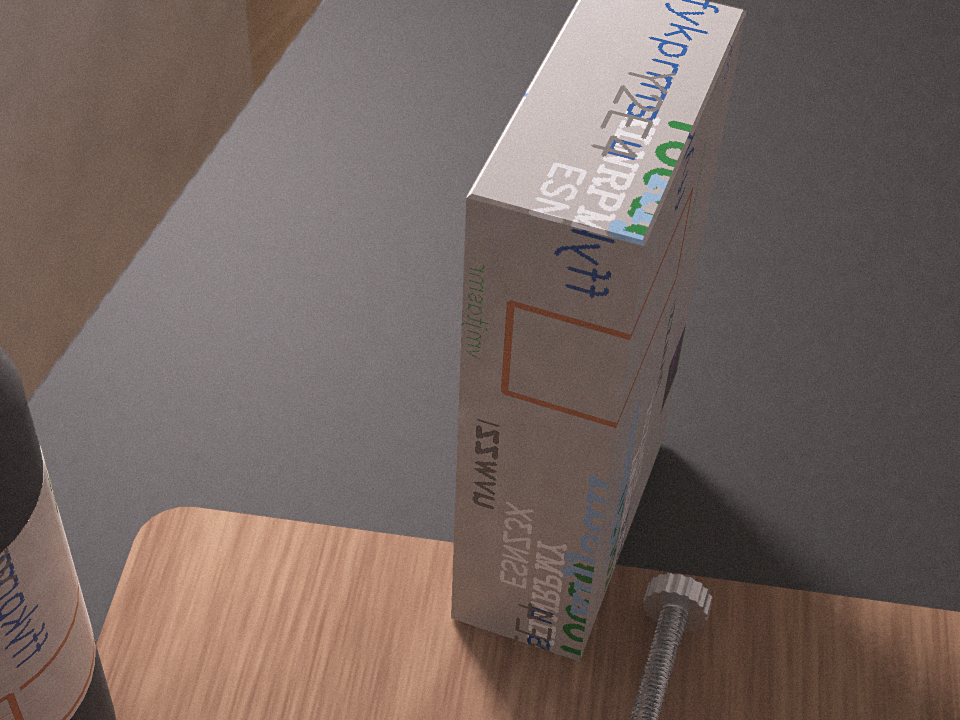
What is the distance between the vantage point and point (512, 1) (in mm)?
665

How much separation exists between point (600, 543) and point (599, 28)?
0.133 m

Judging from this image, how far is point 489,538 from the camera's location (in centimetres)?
41.4

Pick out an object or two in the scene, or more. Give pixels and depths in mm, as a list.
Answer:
- bolt [672, 619]: 438 mm

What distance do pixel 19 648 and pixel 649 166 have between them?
0.583ft

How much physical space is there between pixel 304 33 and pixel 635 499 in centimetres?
28.1

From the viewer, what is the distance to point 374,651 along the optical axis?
442mm

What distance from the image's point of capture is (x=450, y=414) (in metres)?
0.506

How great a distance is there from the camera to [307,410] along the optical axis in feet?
1.658

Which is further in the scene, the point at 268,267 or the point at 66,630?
the point at 268,267

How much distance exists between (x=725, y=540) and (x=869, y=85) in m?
0.247

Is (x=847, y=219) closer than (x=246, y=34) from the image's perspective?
Yes

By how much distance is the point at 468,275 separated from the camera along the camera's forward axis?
1.131 feet

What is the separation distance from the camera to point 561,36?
367 millimetres

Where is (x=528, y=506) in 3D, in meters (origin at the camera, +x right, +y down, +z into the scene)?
(0.013, 0.038, 0.398)

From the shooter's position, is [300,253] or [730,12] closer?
[730,12]

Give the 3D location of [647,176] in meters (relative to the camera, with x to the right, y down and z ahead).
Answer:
(0.036, -0.040, 0.333)

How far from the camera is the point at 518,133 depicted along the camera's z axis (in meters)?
0.342
